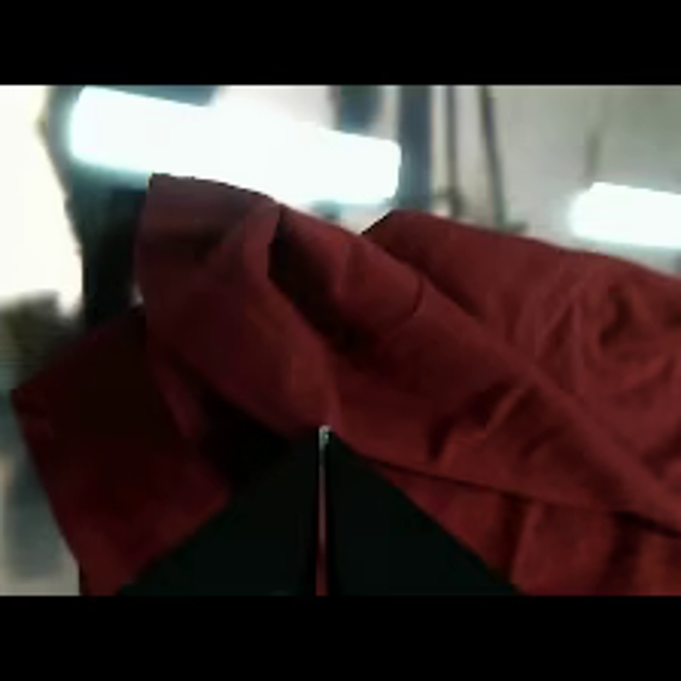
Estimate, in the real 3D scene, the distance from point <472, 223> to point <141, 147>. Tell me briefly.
0.145 m

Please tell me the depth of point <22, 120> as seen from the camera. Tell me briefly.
Close to 0.231 m.

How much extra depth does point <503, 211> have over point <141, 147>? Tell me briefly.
Approximately 0.076 m.

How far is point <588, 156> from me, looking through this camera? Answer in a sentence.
The depth is 0.344 m.

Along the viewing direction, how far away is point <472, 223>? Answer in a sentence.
The camera is 0.316 m from point <472, 223>.

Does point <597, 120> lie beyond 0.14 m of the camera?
yes

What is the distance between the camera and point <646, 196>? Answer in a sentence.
Point <646, 196> sits about 0.363 m away.

